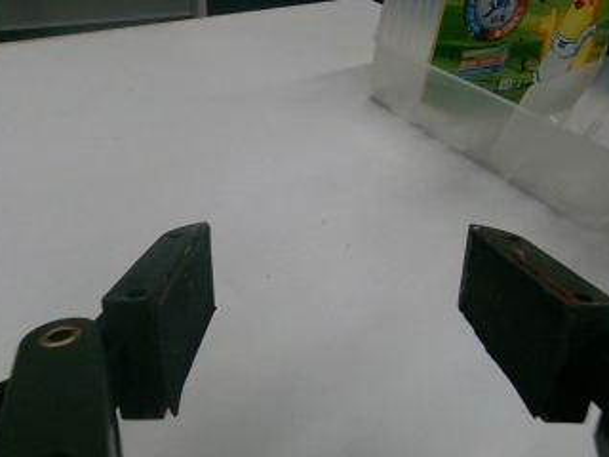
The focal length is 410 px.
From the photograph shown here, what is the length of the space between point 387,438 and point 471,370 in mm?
54

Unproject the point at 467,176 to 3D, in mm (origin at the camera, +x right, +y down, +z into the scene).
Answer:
(118, -38, 301)

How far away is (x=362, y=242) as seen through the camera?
0.238 meters

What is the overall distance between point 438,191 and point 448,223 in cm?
3.3

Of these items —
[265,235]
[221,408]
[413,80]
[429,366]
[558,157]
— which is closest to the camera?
[221,408]

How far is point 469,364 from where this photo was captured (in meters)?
0.190

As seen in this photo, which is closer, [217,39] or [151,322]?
[151,322]

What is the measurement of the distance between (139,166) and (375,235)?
0.507 ft

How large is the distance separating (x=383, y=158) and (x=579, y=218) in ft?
0.453

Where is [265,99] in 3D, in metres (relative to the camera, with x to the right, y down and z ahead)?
(-0.033, -0.108, 0.346)

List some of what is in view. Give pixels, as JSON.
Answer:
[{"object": "clear plastic container", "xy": [541, 143]}]

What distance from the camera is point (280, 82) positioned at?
1.224 ft

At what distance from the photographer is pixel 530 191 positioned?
291 millimetres

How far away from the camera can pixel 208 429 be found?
156 mm

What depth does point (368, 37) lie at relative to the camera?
485 millimetres

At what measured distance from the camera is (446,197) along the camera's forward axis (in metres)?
0.281

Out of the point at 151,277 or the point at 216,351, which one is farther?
the point at 216,351

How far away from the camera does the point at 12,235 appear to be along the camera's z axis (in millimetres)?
209
